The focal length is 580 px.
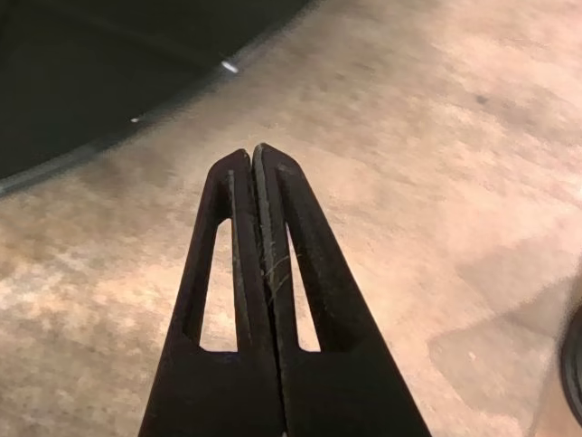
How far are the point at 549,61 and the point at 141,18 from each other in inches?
27.02

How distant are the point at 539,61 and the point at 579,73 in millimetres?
58

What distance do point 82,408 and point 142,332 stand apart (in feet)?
0.379

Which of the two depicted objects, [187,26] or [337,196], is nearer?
[187,26]

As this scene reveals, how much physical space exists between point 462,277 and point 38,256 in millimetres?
545

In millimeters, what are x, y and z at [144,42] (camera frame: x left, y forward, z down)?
(89, 336, -105)

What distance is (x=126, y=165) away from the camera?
746mm

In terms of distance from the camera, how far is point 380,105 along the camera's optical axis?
81.6 cm

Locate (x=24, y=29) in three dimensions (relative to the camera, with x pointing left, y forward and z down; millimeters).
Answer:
(161, 327, -113)

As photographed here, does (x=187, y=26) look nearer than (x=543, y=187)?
Yes

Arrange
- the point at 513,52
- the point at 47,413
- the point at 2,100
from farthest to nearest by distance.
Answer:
the point at 513,52, the point at 47,413, the point at 2,100

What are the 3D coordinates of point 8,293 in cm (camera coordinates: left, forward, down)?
(36.0, 69.9, 9.6)

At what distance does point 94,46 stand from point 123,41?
18mm

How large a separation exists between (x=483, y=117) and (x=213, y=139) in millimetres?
369

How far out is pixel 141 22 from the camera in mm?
339

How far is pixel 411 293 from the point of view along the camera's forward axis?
780 mm

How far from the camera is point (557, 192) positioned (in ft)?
2.730

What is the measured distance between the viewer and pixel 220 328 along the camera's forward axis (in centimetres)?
75.8

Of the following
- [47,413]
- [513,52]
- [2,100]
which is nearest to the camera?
[2,100]

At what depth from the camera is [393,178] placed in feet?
2.632

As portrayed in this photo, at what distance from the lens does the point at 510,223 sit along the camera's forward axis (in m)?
0.816

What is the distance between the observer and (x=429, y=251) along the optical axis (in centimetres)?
79.3

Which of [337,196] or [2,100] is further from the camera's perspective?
[337,196]
